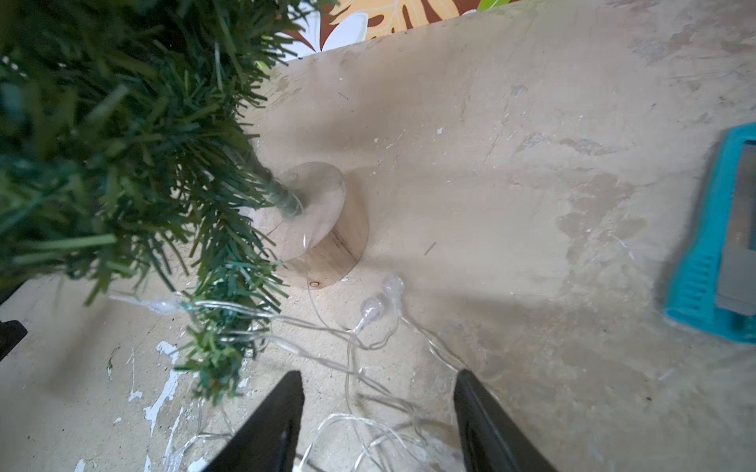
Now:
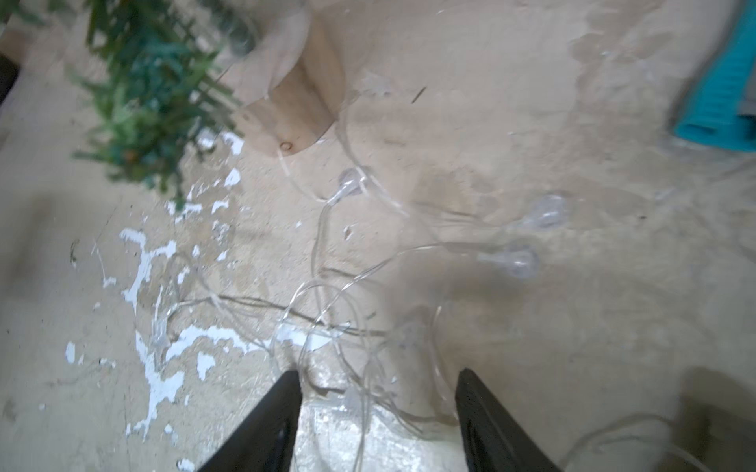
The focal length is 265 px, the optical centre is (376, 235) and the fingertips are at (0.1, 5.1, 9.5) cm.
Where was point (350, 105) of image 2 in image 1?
[372, 248]
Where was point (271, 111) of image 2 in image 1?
[306, 262]
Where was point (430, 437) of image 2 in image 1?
out of view
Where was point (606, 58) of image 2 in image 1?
[591, 235]
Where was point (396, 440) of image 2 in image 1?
out of view
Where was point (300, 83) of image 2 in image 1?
[332, 242]
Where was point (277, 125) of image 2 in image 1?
[310, 271]
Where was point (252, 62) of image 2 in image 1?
[297, 224]
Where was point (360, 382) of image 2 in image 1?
out of view
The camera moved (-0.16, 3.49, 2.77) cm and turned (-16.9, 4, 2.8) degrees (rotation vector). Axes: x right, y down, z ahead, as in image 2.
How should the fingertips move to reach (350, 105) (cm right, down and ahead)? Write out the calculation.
Same point in image 1: (372, 248)
Lens distortion: small, but non-square pixels can throw off triangulation
Depth by eye ≈ 19.5 cm
Right of the camera ≈ -1.9 cm
Down from the camera ≈ -8.9 cm
From the fingertips = (right, down, depth) - fingertips = (-1.9, -8.9, 19.5) - (0.1, 5.1, 9.5) = (-2.0, -14.0, 10.0) cm
Would the fingertips close on that exact spot? no
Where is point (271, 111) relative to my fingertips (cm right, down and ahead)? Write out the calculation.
Same point in image 1: (306, 262)
Lens distortion: small, but non-square pixels can throw off triangulation
Depth by eye ≈ 16.0 cm
Right of the camera ≈ -6.3 cm
Down from the camera ≈ -7.0 cm
From the fingertips = (right, down, depth) - fingertips = (-6.3, -7.0, 16.0) - (0.1, 5.1, 9.5) = (-6.4, -12.1, 6.5) cm
Would the fingertips close on that exact spot? no
